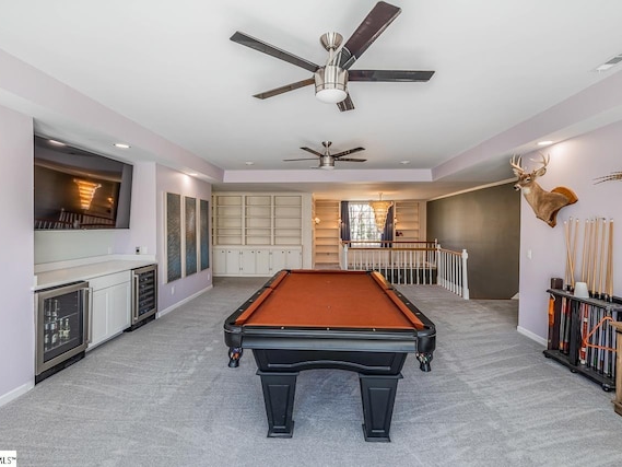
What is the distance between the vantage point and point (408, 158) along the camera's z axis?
5834 mm

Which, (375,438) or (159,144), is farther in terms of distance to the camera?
(159,144)

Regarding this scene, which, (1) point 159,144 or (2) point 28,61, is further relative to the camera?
(1) point 159,144

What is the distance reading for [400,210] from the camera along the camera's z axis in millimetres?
12987

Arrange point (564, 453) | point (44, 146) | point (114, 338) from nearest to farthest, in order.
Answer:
point (564, 453), point (44, 146), point (114, 338)

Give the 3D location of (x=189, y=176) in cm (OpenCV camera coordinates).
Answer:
(-230, -108, 639)

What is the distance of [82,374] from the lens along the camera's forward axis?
321 centimetres

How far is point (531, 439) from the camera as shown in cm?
221

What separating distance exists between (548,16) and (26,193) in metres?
4.02

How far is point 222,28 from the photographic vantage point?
2.04m

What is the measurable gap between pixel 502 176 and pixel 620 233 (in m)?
3.61

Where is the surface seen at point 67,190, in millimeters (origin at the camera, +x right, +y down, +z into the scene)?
(-2696, -472, 3741)

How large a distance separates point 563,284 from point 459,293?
3066 mm

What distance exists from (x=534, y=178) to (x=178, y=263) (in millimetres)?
5386

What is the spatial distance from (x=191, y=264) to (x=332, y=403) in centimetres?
454

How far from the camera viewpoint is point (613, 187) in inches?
120

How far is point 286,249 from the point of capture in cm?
931

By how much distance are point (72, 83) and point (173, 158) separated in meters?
2.05

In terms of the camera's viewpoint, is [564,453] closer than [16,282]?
Yes

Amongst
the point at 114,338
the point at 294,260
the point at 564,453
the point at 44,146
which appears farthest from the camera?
the point at 294,260

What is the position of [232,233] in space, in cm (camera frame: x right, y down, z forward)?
(-224, 0, 956)

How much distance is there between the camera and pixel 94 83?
2848mm

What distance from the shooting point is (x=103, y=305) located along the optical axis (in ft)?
13.0
